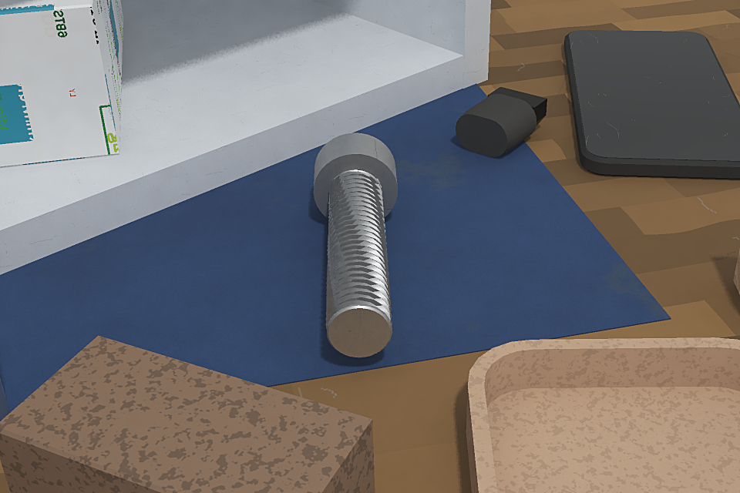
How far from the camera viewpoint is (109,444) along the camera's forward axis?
0.228 metres

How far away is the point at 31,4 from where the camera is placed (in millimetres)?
358

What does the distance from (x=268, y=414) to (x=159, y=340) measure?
0.295ft

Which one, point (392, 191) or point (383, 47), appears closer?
point (392, 191)

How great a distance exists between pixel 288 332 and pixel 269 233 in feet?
0.204

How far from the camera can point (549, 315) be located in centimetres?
31.9

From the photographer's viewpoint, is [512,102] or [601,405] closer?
[601,405]

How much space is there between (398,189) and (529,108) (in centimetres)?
7.1

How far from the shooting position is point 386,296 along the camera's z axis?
298 mm

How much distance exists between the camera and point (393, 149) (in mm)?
423

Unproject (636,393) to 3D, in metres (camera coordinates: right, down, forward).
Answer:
(0.076, 0.042, 0.282)

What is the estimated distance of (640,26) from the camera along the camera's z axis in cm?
54.3

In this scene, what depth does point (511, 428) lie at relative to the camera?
271mm

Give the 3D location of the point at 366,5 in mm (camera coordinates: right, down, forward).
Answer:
(-2, -125, 508)

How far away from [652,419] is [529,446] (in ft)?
0.120

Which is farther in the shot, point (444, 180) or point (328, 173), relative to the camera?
point (444, 180)

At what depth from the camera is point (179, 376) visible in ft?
0.815
